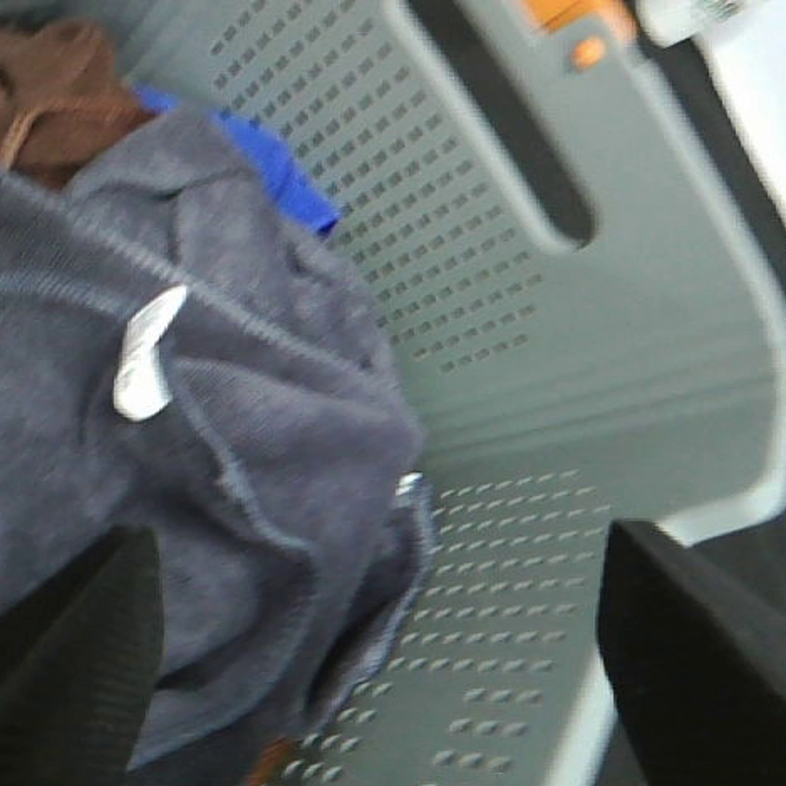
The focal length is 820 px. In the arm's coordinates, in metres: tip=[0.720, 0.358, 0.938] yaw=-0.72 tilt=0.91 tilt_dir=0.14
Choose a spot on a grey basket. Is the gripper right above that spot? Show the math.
Grey basket: at (550, 336)
Where the gripper would land: (36, 590)
Error right in the image: about 0.176 m
Error up in the image: about 0.101 m
Image right, in the arm's axes = (cos(yaw), sin(yaw)) = (cos(-0.72), sin(-0.72)) = (0.752, -0.659)
Image up, in the arm's axes = (-sin(yaw), cos(yaw)) = (0.659, 0.752)
Move = error right * image right + error up * image up = 0.176 * (0.752, -0.659) + 0.101 * (0.659, 0.752) = (0.199, -0.040) m
Goal = tip + move = (0.720, 0.358) + (0.199, -0.040) = (0.919, 0.318) m
Distance to move = sqrt(0.199^2 + (-0.040)^2) = 0.203 m
Lined up (within 0.02 m)? 0.203 >= 0.02, so no
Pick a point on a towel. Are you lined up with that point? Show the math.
Towel: at (32, 503)
Where the gripper would land: (36, 590)
Error right in the image: about -0.004 m
Error up in the image: about 0.022 m
Image right, in the arm's axes = (cos(yaw), sin(yaw)) = (cos(-0.72), sin(-0.72)) = (0.752, -0.659)
Image up, in the arm's axes = (-sin(yaw), cos(yaw)) = (0.659, 0.752)
Move = error right * image right + error up * image up = -0.004 * (0.752, -0.659) + 0.022 * (0.659, 0.752) = (0.011, 0.019) m
Goal = tip + move = (0.720, 0.358) + (0.011, 0.019) = (0.731, 0.377) m
Distance to move = sqrt(0.011^2 + 0.019^2) = 0.022 m
Lined up (within 0.02 m)? 0.022 >= 0.02, so no
